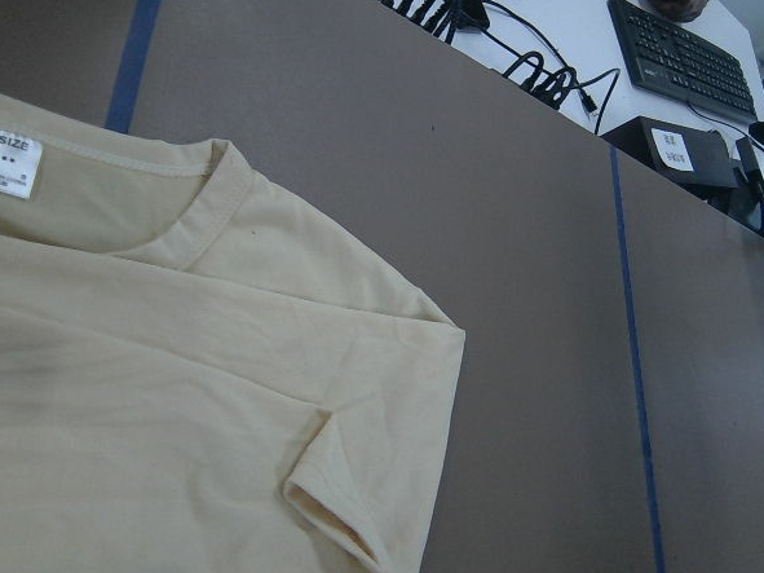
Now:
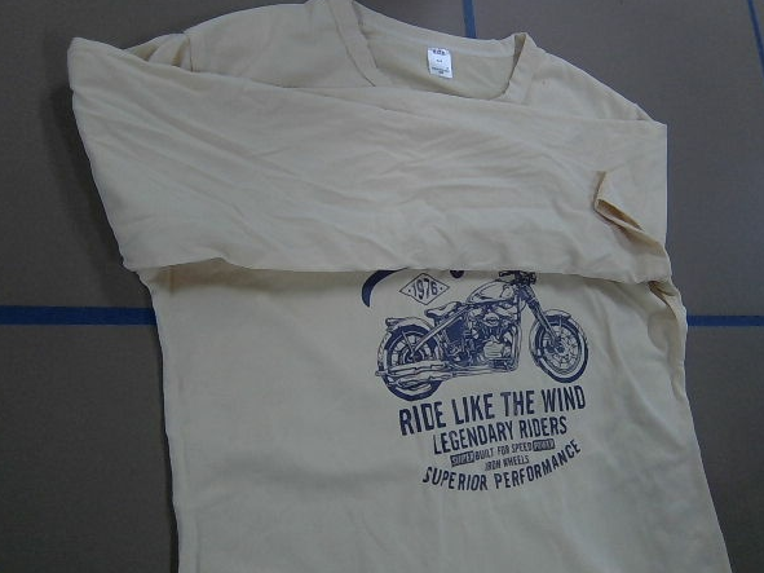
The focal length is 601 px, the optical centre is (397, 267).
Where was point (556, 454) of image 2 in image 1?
out of view
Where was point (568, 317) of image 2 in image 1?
out of view
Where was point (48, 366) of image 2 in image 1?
out of view
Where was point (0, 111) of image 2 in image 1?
out of view
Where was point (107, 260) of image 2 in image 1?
out of view
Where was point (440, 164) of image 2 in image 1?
out of view
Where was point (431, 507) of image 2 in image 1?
out of view
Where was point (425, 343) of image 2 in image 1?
out of view
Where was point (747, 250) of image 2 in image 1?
[565, 544]
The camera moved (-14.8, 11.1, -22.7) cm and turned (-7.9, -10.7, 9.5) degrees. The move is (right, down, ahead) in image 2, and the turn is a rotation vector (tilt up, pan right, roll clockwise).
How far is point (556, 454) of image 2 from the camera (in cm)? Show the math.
Same point in image 1: out of view, so can't triangulate
Depth ≈ 42.9 cm
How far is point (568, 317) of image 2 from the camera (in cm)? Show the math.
Same point in image 1: out of view, so can't triangulate
Depth ≈ 46.7 cm
